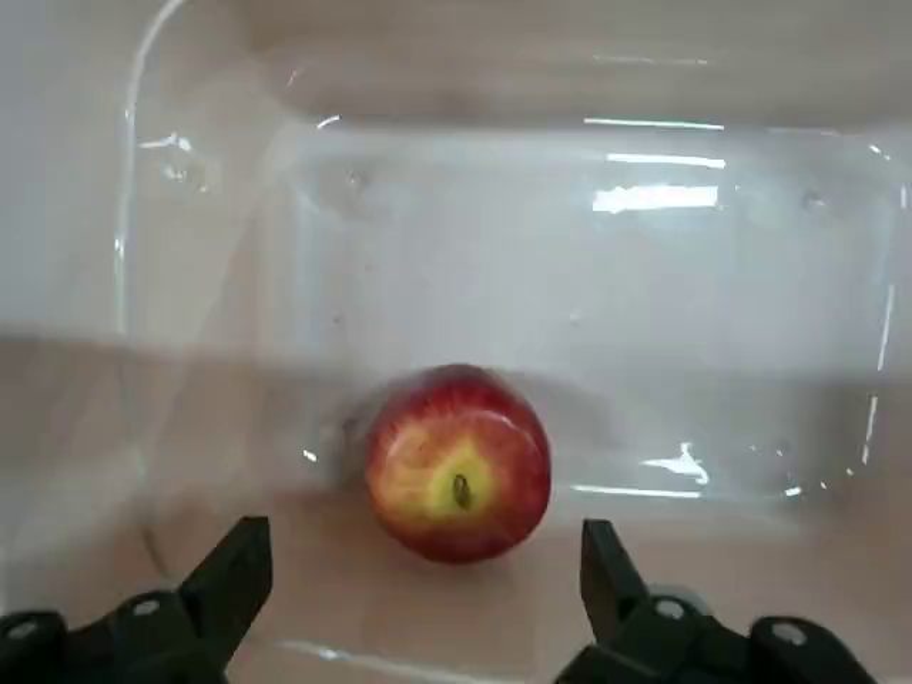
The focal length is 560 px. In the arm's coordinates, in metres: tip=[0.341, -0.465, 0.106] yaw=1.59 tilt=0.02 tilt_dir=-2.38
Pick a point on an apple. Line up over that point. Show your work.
Apple: at (460, 463)
Where the gripper would land: (439, 474)
Offset right in the image ≈ 0.008 m
Offset up in the image ≈ 0.004 m
Image right, in the arm's axes = (cos(yaw), sin(yaw)) = (cos(1.59), sin(1.59)) = (-0.019, 1.000)
Image up, in the arm's axes = (-sin(yaw), cos(yaw)) = (-1.000, -0.019)
Move = offset right × image right + offset up × image up = 0.008 × (-0.019, 1.000) + 0.004 × (-1.000, -0.019) = (-0.004, 0.008) m
Target = tip + move = (0.341, -0.465) + (-0.004, 0.008) = (0.337, -0.457) m
Length of the move = √((-0.004)² + 0.008²) = 0.009 m
Lined up before the move (within 0.02 m)? 0.009 < 0.02, so yes
